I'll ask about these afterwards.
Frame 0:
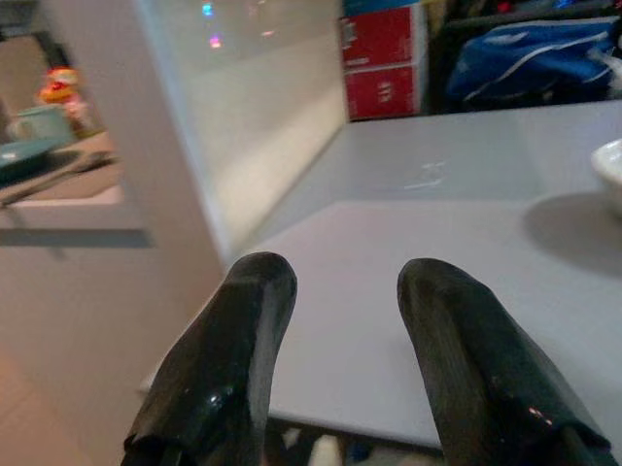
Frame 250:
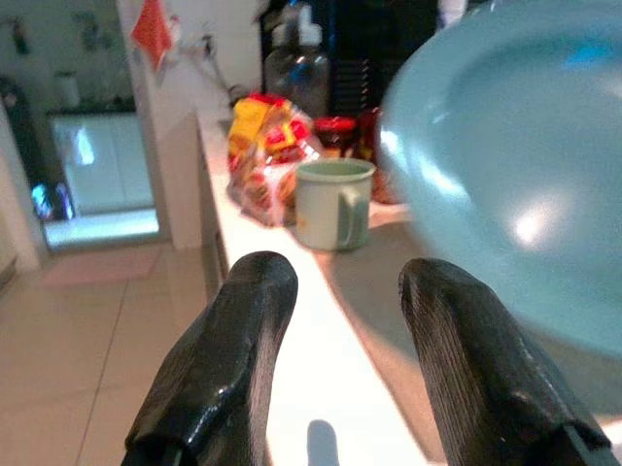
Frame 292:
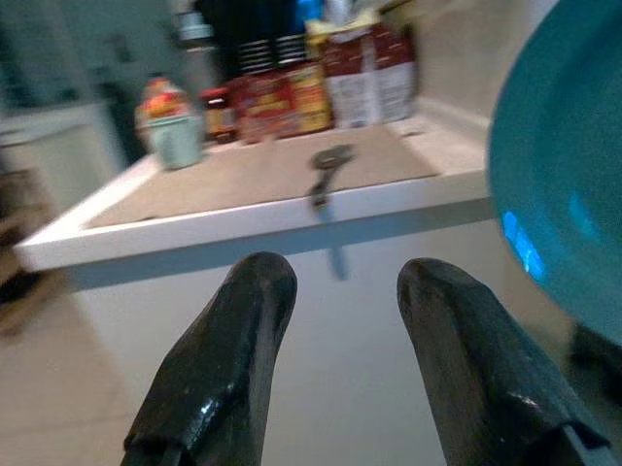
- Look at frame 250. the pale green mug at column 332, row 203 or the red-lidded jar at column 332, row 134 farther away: the red-lidded jar
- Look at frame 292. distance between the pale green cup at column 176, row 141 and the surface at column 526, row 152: 20.3 in
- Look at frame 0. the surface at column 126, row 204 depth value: 16.5 in
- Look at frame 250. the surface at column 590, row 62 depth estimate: 8.6 in
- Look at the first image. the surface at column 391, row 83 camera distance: 31.6 in
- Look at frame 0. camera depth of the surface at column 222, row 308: 2.8 in
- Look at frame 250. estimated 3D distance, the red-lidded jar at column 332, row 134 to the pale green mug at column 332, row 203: 7.3 in
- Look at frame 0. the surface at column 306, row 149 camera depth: 25.0 in
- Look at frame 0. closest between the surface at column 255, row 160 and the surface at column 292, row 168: the surface at column 255, row 160
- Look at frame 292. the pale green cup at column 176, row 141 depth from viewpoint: 24.5 in
